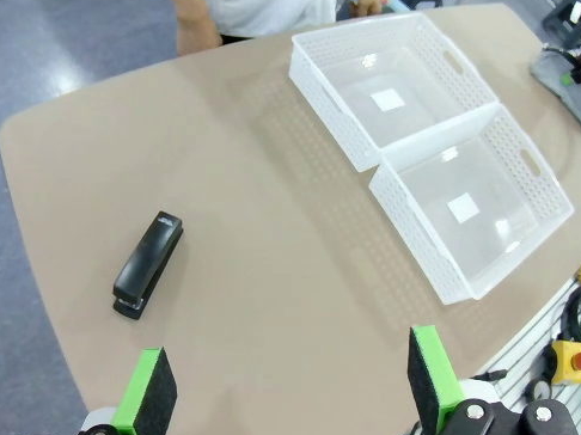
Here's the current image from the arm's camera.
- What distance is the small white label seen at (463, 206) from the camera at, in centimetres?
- That's 59 cm.
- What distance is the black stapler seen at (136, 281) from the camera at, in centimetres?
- That's 42 cm.
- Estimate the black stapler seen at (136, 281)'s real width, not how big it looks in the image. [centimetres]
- The black stapler seen at (136, 281): about 4 cm.
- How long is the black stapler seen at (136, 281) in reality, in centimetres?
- That's around 12 cm.
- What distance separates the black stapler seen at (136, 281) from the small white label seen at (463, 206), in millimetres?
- About 474 mm.
